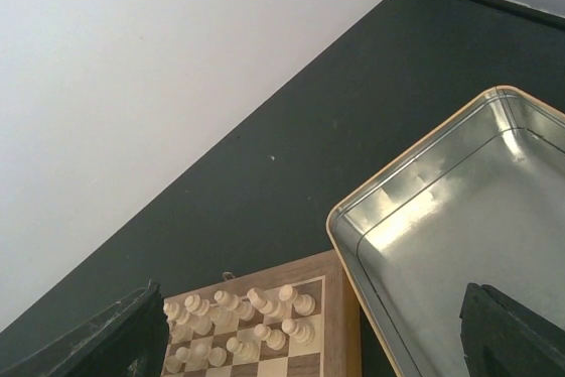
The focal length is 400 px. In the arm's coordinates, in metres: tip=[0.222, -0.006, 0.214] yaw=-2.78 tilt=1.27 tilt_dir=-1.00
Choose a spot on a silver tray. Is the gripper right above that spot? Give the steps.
Silver tray: at (467, 262)
Where the gripper would land: below the image
Error right in the image ≈ 0.003 m
Error up in the image ≈ 0.113 m
Image right, in the arm's axes = (cos(yaw), sin(yaw)) = (cos(-2.78), sin(-2.78)) = (-0.935, -0.354)
Image up, in the arm's axes = (-sin(yaw), cos(yaw)) = (0.354, -0.935)
Move = error right × image right + error up × image up = 0.003 × (-0.935, -0.354) + 0.113 × (0.354, -0.935) = (0.037, -0.107) m
New position = tip + move = (0.222, -0.006) + (0.037, -0.107) = (0.259, -0.113) m
Length of the move = √(0.037² + (-0.107)²) = 0.113 m
Lined up (within 0.02 m)? 0.113 ≥ 0.02, so no
